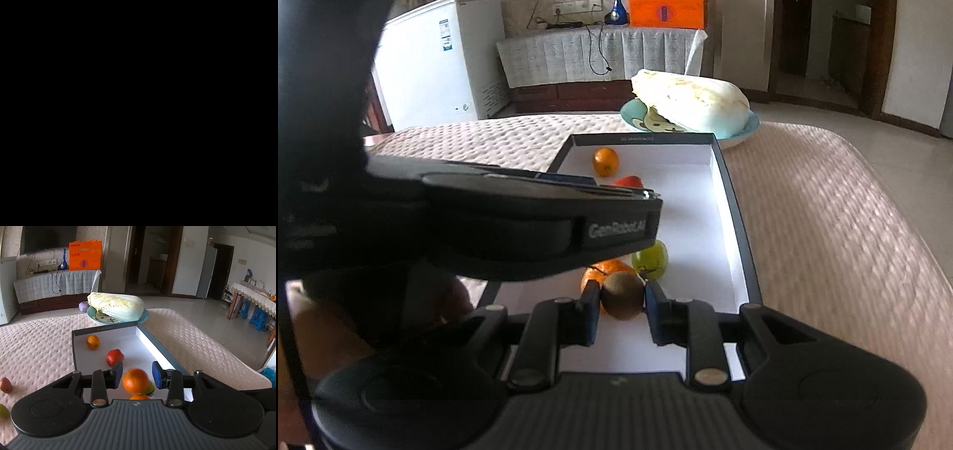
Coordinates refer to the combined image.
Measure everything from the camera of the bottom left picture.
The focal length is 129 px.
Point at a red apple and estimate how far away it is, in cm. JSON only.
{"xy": [115, 357], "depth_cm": 24.0}
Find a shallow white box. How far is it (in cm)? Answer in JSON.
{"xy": [131, 333], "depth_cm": 35.7}
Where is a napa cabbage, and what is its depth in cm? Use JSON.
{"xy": [117, 304], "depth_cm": 38.1}
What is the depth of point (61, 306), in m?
1.463
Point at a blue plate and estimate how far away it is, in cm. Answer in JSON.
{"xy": [144, 318], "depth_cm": 40.4}
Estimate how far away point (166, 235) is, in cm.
278.2
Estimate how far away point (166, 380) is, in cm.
10.5
